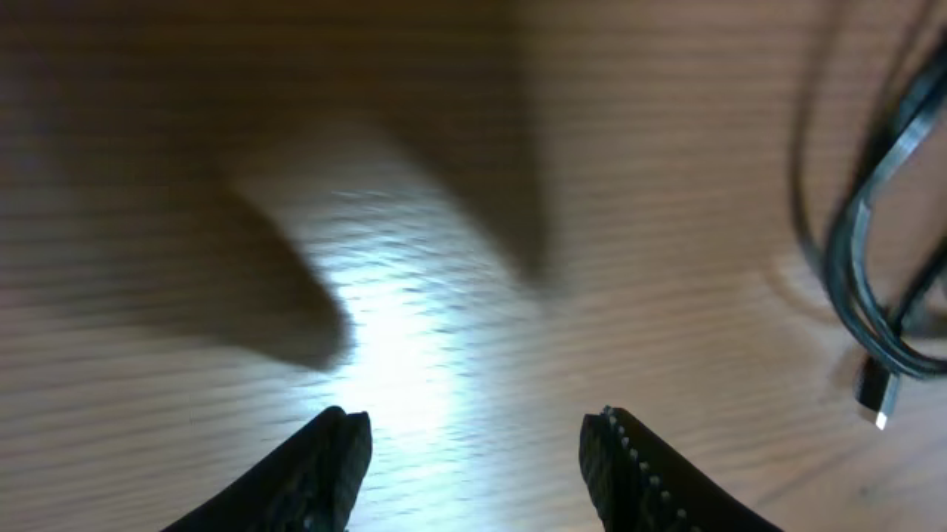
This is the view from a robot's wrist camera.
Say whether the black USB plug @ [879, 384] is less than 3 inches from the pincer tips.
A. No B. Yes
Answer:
A
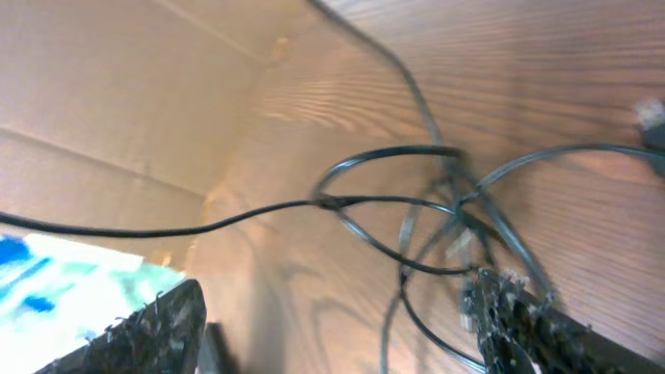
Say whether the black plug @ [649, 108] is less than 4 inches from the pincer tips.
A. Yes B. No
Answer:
B
